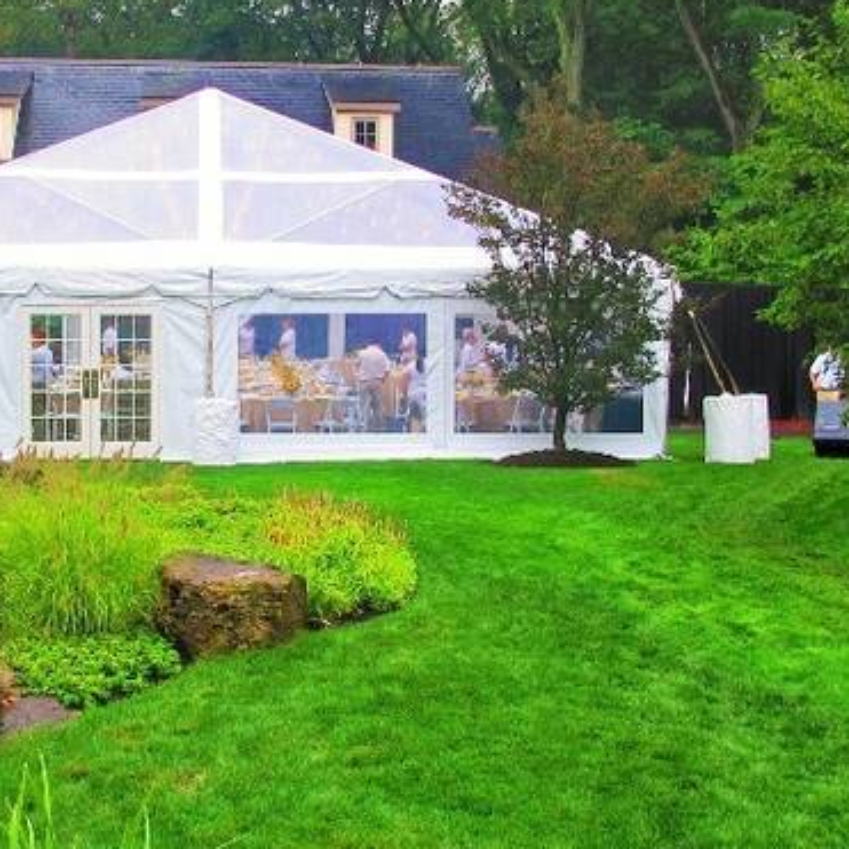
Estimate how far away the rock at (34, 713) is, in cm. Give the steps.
Edges: (0, 726), (76, 711)
Physical size ~ 31.7 cm
Size in pixels = sqrt((76 - 0)**2 + (726 - 711)**2) = 77 px
Focal length ~ 1520 px
Depth = focal length * physical size / size in pixels = 1520 * 31.7 / 77 = 625.8 cm
